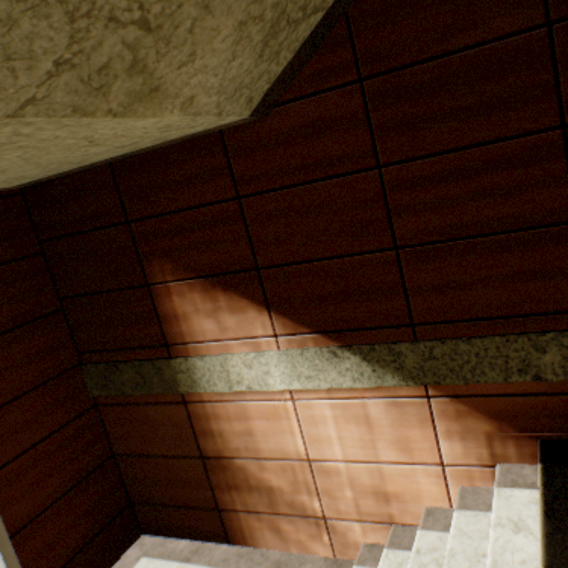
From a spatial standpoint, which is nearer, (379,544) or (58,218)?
(379,544)

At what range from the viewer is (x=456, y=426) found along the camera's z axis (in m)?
3.07

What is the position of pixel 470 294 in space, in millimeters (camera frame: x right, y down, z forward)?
(1107, 58, 2759)

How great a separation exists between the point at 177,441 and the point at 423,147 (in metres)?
3.14

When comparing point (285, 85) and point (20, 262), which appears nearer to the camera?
point (285, 85)

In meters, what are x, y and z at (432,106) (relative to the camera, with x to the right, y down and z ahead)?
(0.82, -0.98, 2.53)

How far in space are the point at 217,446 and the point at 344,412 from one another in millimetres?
1230

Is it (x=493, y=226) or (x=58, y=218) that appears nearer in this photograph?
(x=493, y=226)

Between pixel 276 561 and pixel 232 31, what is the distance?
3.86m

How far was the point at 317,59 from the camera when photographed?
2.74 meters

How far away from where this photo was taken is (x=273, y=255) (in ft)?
10.8

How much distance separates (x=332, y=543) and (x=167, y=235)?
2.66 metres

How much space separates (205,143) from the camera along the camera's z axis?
3.27 meters

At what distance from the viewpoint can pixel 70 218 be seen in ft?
13.3

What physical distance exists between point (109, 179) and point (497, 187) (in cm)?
276

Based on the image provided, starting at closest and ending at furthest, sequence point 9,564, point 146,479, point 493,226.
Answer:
point 493,226 → point 9,564 → point 146,479

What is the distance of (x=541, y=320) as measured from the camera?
2.61m

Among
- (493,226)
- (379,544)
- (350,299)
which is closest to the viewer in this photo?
(493,226)

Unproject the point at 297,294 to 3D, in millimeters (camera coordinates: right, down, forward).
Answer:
(108, 61, 3310)

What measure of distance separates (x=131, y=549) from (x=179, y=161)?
11.7 ft

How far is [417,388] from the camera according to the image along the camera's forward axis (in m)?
3.12

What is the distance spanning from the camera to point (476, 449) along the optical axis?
3.06m

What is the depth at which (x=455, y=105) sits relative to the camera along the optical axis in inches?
97.2
